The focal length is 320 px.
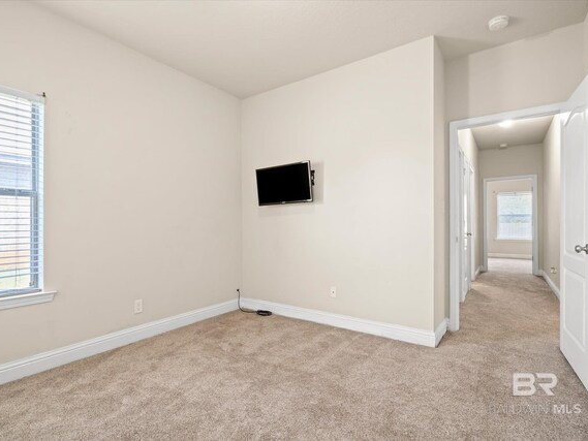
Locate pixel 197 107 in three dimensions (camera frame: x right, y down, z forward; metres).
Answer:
(-1.14, -1.33, 3.74)

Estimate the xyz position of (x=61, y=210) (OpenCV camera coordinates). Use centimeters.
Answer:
(-189, -8, 254)

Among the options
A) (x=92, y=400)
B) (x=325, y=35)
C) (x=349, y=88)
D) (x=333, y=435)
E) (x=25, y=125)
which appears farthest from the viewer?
(x=349, y=88)

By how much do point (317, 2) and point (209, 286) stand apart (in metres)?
3.09

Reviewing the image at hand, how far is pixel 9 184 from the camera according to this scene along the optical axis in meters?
2.31

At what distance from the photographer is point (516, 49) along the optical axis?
3.08 metres

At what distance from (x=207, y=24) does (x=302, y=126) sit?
1499 mm

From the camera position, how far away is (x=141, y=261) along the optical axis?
3126mm

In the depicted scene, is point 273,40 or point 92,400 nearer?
point 92,400

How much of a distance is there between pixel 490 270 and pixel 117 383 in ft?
26.5

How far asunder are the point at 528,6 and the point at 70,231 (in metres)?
4.08

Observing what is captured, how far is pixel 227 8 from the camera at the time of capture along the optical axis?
251 cm

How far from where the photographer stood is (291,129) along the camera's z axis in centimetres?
391

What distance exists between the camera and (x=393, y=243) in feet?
10.5

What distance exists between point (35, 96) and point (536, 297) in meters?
6.55

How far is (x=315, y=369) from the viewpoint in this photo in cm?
249

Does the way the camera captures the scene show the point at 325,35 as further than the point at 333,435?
Yes

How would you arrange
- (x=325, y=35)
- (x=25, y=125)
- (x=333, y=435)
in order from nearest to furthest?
1. (x=333, y=435)
2. (x=25, y=125)
3. (x=325, y=35)

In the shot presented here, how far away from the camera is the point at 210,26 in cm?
274

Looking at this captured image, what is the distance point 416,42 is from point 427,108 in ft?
2.09

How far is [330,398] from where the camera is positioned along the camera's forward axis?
2076 millimetres

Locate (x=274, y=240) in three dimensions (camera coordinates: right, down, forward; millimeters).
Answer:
(-255, 251, 4072)

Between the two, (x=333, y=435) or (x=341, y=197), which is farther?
(x=341, y=197)
